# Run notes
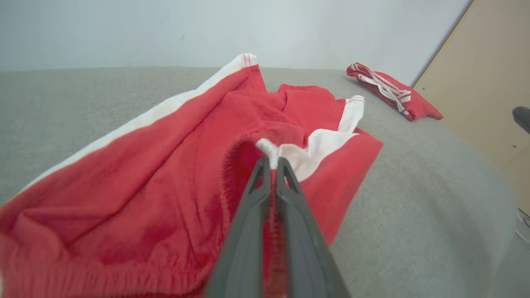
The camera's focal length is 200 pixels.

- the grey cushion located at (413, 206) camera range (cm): 20.8
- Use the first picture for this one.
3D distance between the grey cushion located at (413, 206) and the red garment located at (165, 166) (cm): 24.6
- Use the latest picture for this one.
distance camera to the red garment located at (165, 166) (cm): 15.4
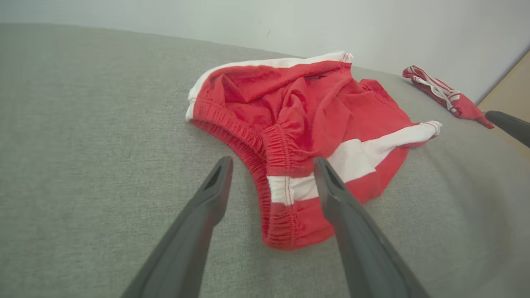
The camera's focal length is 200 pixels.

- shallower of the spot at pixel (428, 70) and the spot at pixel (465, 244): spot at pixel (465, 244)
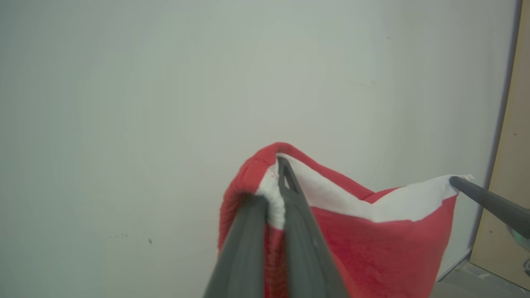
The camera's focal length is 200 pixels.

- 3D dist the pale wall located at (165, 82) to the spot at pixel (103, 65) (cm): 6.5
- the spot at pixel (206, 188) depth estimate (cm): 28.2
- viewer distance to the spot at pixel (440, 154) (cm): 57.5
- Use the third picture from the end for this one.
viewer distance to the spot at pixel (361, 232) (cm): 16.9
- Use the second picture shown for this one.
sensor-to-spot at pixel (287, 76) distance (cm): 24.5
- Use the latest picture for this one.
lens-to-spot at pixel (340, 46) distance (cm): 35.4
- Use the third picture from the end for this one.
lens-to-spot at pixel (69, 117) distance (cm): 17.6
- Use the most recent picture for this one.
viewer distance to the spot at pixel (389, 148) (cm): 46.4
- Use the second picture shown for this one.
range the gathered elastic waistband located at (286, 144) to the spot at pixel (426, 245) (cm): 16.3
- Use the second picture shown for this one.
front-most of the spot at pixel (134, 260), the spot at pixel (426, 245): spot at pixel (134, 260)
